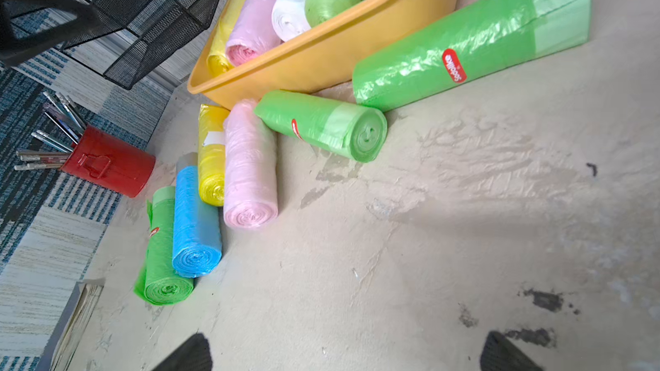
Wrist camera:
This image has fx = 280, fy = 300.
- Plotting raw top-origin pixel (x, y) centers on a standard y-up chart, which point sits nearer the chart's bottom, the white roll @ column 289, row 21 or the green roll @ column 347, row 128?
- the white roll
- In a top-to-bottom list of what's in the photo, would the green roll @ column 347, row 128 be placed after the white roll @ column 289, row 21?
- yes
